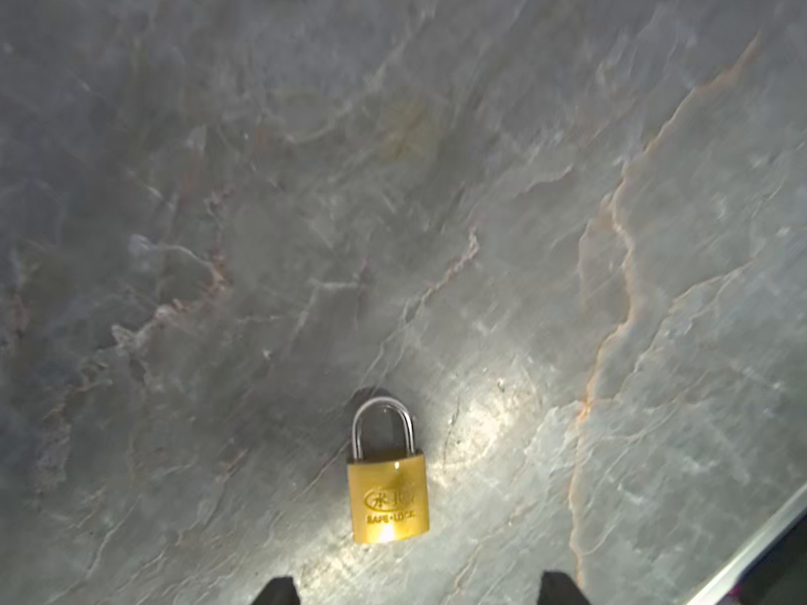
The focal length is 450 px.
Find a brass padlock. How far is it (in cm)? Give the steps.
Position in the image: (387, 484)
Edge pixels: (348, 472), (424, 466)
Size in the image = sqrt((424 - 348)**2 + (472 - 466)**2) = 76 px
Actual size ~ 2.4 cm
Distance from the camera = focal length * actual size / size in the image = 450 * 2.4 / 76 = 14.2 cm
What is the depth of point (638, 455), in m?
0.163
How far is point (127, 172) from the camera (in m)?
0.128
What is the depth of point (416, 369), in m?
0.147
